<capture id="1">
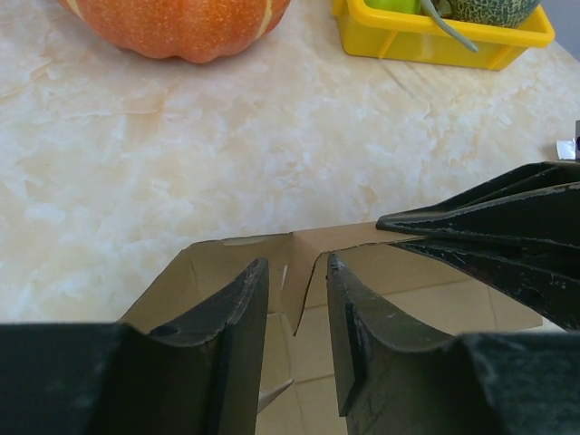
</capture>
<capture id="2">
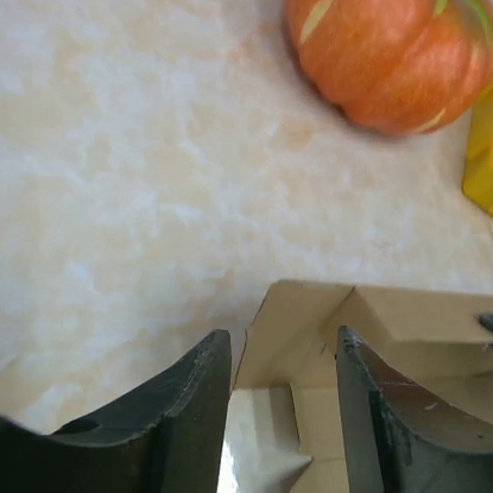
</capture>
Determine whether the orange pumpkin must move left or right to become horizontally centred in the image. Left
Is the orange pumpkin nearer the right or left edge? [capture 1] Left
